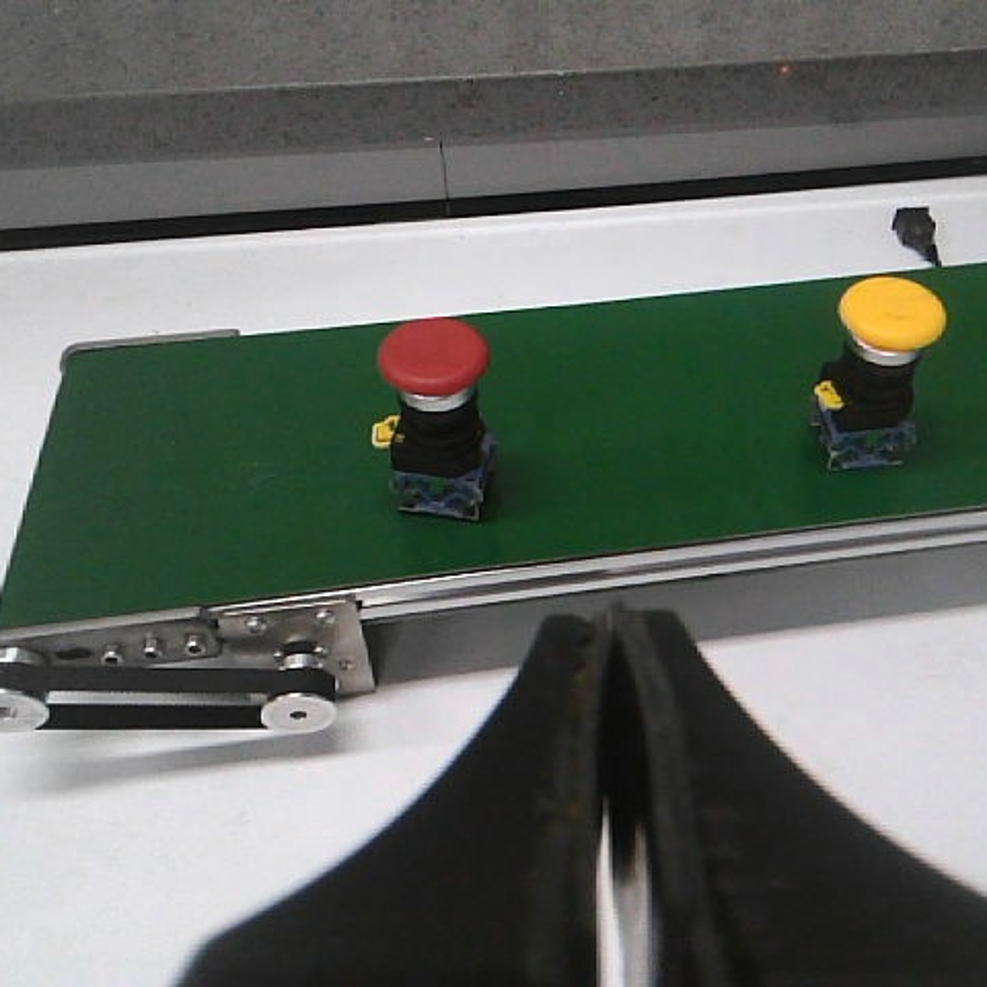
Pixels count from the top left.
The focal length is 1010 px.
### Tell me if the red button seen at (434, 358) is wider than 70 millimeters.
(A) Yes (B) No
B

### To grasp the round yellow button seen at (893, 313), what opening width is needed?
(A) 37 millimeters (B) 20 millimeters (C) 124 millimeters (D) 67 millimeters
A

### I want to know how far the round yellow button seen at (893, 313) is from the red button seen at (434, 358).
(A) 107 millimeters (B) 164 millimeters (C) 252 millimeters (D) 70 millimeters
B

